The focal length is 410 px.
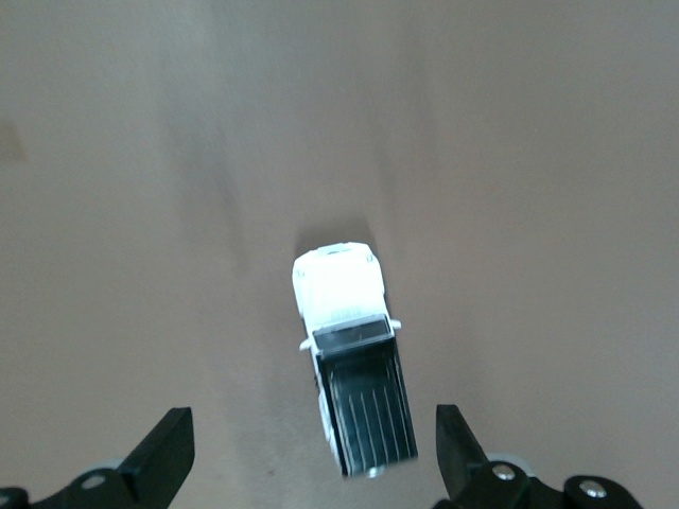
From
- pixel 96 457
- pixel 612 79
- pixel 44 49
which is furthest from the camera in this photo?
pixel 612 79

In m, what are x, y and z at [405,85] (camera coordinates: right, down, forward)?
(0.039, -0.108, 0.255)

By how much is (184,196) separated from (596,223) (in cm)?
27.0

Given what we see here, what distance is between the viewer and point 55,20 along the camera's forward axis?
0.744 ft

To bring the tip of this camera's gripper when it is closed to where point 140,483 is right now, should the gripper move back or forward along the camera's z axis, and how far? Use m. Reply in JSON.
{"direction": "back", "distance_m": 0.052}

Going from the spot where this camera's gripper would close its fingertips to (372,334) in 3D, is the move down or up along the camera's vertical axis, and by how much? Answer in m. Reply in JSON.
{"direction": "up", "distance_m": 0.026}

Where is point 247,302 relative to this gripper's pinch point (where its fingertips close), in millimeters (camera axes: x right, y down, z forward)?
(-48, -35, 89)

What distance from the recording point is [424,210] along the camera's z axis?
263 millimetres

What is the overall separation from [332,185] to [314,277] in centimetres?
6.7

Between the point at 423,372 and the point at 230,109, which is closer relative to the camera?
the point at 230,109

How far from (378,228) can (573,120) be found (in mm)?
150

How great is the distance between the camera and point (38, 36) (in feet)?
0.743

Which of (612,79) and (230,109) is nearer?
(230,109)

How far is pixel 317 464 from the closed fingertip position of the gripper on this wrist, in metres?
0.125

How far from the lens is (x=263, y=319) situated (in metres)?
0.255

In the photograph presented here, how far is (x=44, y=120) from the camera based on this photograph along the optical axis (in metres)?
0.230

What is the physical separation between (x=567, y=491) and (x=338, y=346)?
11.4cm

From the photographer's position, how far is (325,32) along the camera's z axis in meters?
0.245

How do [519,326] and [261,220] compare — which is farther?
[519,326]

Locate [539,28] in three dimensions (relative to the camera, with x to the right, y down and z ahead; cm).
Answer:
(12.7, -14.9, 26.2)

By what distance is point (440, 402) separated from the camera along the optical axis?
0.274 meters

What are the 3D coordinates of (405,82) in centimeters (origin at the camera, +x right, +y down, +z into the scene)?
(3.9, -11.0, 25.4)

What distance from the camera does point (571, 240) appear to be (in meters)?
0.277

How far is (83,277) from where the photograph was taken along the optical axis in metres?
0.240

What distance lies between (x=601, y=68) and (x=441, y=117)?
0.376 feet

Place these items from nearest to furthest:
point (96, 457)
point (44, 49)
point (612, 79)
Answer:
point (44, 49) < point (96, 457) < point (612, 79)

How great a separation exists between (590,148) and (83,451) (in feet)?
1.234
